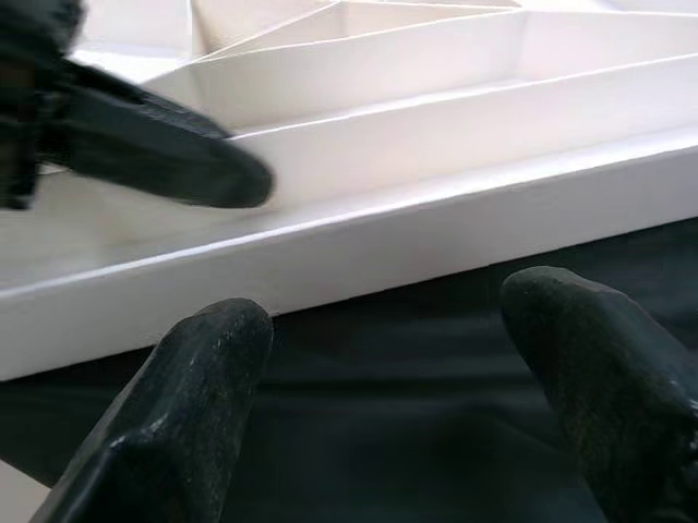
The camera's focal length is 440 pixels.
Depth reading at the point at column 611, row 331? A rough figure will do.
about 0.07 m

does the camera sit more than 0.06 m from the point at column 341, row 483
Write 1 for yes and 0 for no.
1

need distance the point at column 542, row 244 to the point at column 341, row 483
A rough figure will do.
about 0.10 m

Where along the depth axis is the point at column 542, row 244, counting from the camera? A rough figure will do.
about 0.15 m

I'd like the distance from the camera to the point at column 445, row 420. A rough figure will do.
about 0.14 m

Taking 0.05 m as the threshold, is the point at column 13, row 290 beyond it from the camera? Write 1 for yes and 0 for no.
1

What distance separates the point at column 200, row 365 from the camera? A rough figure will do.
about 0.07 m

